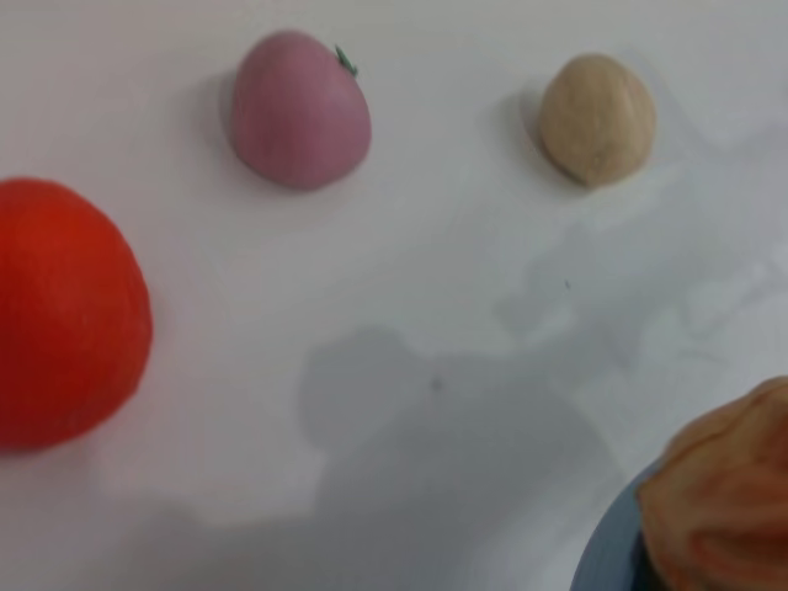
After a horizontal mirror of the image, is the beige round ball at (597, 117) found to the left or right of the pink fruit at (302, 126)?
Left
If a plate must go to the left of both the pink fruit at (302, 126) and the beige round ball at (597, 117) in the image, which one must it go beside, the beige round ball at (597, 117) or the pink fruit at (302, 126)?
The pink fruit
